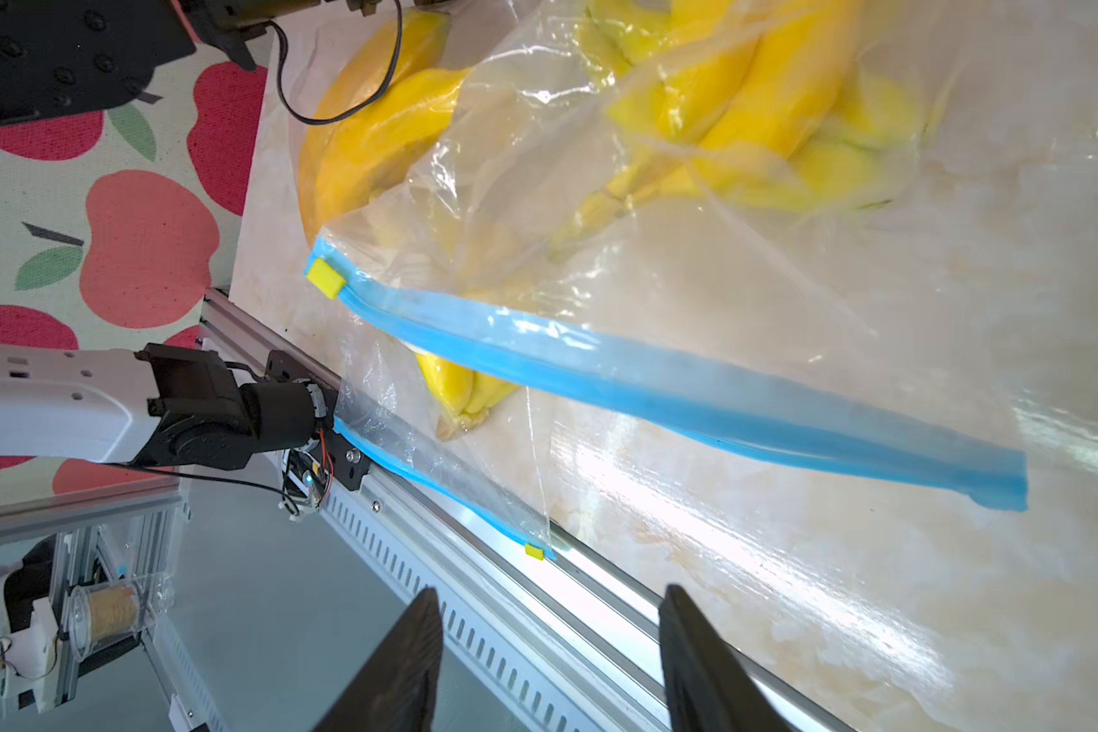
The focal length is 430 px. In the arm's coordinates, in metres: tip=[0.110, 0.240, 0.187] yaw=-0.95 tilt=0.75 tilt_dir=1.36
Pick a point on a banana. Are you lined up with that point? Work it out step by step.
Banana: pixel (425, 25)
Spot straight below the gripper: (714, 482)
Error right in the image ≈ -0.177 m
Error up in the image ≈ 0.292 m
Image right, in the arm's axes = (cos(yaw), sin(yaw)) = (cos(-0.95), sin(-0.95)) = (0.582, -0.813)
Image up, in the arm's axes = (-sin(yaw), cos(yaw)) = (0.813, 0.582)
Move = error right × image right + error up × image up = -0.177 × (0.582, -0.813) + 0.292 × (0.813, 0.582) = (0.134, 0.314) m
Goal = tip + move = (0.110, 0.240) + (0.134, 0.314) = (0.244, 0.554) m
Distance to move = √(0.134² + 0.314²) = 0.341 m
Lined up (within 0.02 m)? 0.341 ≥ 0.02, so no
